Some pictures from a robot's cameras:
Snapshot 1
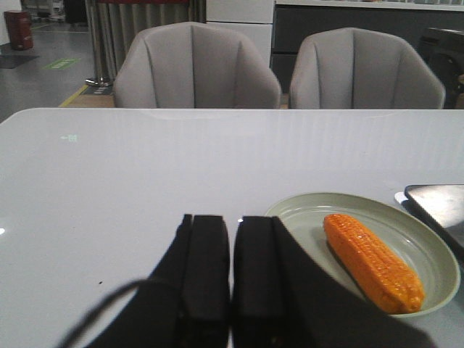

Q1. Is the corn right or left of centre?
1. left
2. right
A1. 2. right

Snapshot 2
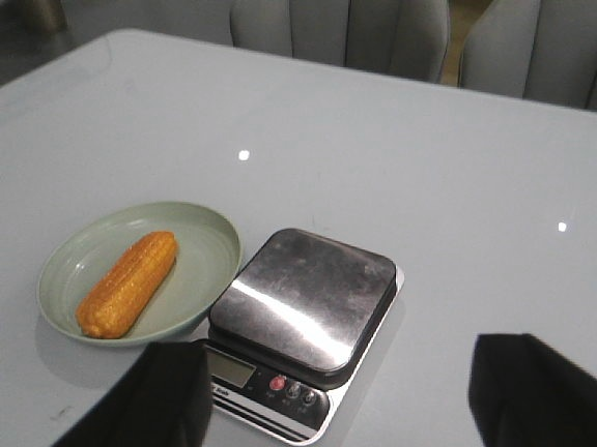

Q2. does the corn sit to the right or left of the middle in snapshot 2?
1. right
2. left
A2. 2. left

